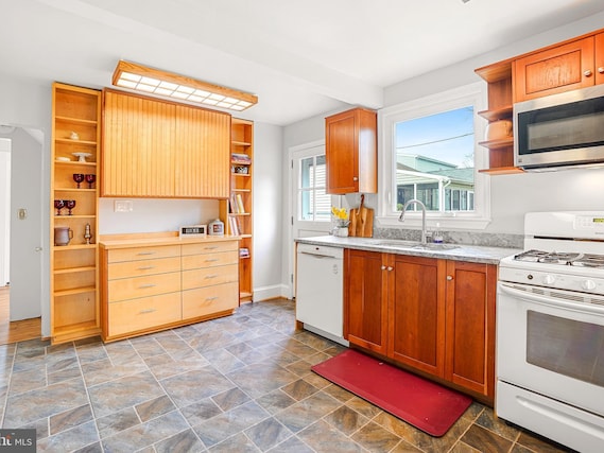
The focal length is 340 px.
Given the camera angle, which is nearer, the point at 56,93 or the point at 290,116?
the point at 56,93

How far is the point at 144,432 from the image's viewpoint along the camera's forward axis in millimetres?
1943

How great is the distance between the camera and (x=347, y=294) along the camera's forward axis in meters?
3.01

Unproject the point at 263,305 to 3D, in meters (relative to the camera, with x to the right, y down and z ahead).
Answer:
(-0.52, 1.06, 4.57)

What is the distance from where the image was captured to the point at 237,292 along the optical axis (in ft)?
13.5

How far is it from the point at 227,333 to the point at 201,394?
116 centimetres

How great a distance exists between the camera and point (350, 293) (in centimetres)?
298

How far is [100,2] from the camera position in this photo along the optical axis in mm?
1853

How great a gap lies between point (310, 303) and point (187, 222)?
1.95 m

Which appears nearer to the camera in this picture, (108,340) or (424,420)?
(424,420)

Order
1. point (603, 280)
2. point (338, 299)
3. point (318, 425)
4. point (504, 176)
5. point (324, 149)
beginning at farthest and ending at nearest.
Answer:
1. point (324, 149)
2. point (338, 299)
3. point (504, 176)
4. point (318, 425)
5. point (603, 280)

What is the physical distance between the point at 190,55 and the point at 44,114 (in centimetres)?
169

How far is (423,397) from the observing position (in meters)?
2.28

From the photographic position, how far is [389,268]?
2641mm

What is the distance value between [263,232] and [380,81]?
2484 mm

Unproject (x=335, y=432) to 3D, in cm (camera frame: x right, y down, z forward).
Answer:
(20, 118, 194)

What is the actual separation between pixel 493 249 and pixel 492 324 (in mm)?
654

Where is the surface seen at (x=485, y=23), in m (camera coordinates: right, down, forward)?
(1.26, -1.39, 2.32)

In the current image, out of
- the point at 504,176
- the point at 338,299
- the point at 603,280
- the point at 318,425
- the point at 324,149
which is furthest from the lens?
the point at 324,149

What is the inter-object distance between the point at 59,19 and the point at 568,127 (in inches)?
131

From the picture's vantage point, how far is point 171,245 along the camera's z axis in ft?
11.7

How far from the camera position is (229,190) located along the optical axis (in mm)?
4232
